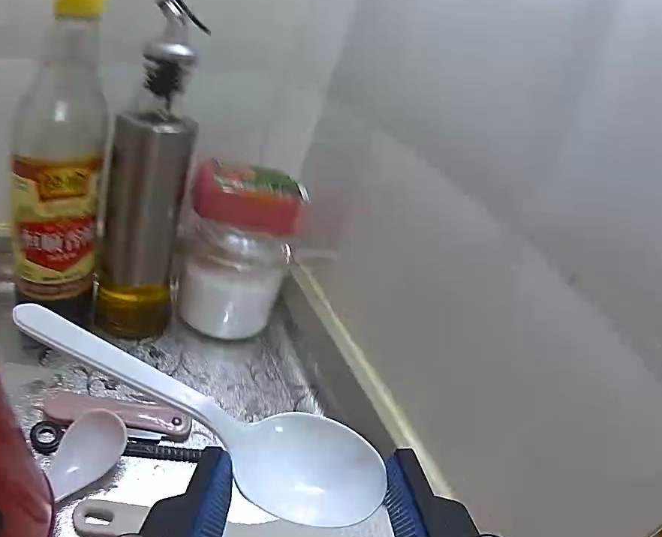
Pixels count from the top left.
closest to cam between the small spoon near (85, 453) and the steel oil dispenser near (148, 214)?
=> the small spoon
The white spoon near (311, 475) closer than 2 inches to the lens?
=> no
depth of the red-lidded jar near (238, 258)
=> around 339 millimeters
